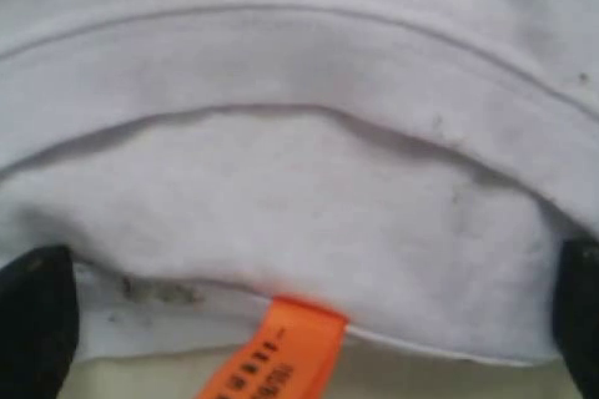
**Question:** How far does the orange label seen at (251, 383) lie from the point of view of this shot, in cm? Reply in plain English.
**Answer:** Along the camera's viewing axis, the orange label seen at (251, 383) is 9.0 centimeters out.

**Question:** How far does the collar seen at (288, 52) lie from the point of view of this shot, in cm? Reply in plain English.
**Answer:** Along the camera's viewing axis, the collar seen at (288, 52) is 11.0 centimeters out.

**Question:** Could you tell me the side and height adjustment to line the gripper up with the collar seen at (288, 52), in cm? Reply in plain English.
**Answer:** Lining the jaws up with the collar seen at (288, 52) requires a translation of 0.6 centimeters to the left and 4.5 centimeters up.

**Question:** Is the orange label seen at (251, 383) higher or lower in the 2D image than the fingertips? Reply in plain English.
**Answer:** In the 2D image, the orange label seen at (251, 383) appears lower than the fingertips.

